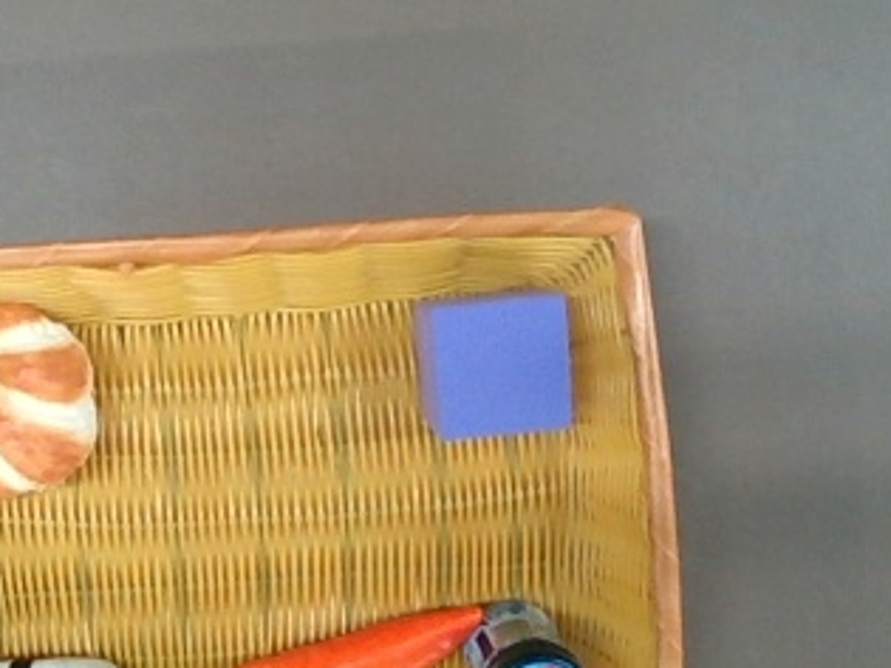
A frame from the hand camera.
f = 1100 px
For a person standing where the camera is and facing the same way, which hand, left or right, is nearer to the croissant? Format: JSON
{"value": "left"}
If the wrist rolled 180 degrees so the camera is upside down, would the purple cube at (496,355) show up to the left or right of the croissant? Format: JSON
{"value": "left"}
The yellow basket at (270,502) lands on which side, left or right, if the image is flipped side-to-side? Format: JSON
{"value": "right"}
